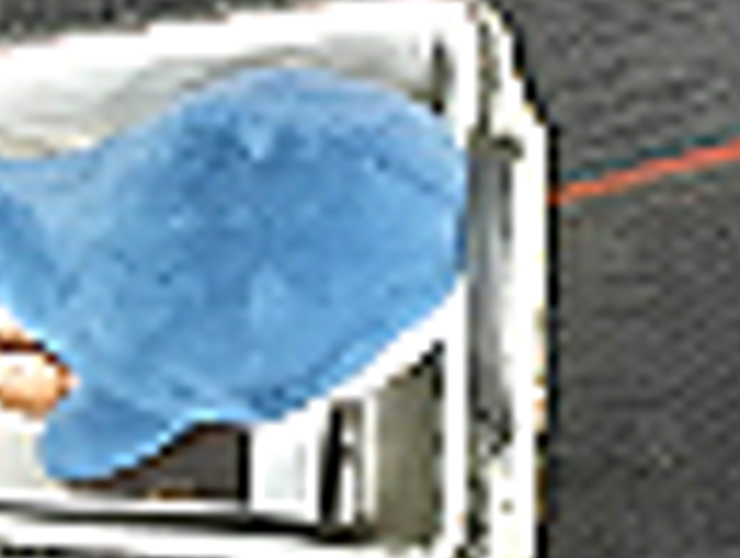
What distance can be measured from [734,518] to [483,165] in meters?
0.258

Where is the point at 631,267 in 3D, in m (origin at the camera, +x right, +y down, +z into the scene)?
(0.149, -0.005, 0.589)

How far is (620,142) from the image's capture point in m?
0.608

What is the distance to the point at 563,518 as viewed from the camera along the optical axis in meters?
0.566

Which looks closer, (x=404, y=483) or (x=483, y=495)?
(x=483, y=495)

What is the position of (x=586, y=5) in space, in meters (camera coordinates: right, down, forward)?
(0.130, -0.165, 0.632)

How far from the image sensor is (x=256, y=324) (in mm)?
402

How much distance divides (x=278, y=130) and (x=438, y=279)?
0.279 feet

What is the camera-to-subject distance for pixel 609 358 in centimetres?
58.1

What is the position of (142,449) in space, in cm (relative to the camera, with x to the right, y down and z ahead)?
(-11.6, 8.7, 49.4)

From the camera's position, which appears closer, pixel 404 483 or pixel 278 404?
pixel 278 404

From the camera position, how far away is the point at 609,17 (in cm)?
62.6

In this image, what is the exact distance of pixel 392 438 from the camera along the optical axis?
0.575 metres

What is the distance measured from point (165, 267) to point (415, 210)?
0.351 feet

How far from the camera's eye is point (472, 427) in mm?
420

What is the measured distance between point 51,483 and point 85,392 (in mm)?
85

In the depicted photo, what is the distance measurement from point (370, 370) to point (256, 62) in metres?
0.175

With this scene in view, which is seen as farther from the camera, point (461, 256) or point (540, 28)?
point (540, 28)

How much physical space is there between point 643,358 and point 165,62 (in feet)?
1.017

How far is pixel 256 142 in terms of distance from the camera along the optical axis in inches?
15.28

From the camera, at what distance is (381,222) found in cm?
38.6
